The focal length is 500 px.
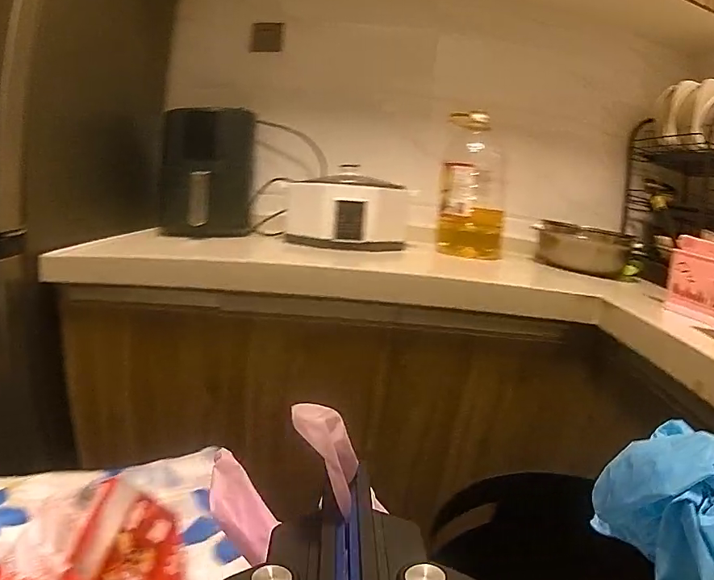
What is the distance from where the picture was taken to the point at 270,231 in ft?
3.94

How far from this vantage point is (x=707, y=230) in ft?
3.09

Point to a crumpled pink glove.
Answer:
[326, 453]

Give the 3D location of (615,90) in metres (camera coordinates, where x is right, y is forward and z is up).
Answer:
(0.744, 1.236, 0.605)

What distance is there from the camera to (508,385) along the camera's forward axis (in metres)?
0.82

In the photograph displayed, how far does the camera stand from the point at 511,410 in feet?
2.71

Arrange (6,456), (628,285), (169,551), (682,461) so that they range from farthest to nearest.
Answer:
(628,285), (6,456), (169,551), (682,461)

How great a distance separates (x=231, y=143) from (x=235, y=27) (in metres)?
0.43

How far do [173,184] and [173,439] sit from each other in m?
0.55

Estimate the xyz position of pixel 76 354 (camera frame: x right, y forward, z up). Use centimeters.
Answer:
(-52.1, 81.7, -10.6)

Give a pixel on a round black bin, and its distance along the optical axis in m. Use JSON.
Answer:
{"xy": [511, 518], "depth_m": 0.361}

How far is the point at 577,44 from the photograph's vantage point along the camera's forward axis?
1.22 m

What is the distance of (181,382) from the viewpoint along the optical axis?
32.39 inches

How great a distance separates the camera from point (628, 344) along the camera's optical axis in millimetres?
649

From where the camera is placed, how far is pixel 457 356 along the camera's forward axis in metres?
0.81

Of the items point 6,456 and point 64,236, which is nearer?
point 6,456

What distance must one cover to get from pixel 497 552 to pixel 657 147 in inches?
47.77

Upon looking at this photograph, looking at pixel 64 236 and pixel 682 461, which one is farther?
pixel 64 236

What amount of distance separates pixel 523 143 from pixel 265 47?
2.430 ft
